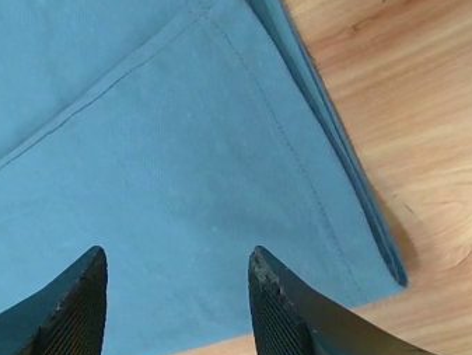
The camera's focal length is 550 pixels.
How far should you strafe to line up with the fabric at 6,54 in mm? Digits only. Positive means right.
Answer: -94
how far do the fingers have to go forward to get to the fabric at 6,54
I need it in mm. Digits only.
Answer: 165
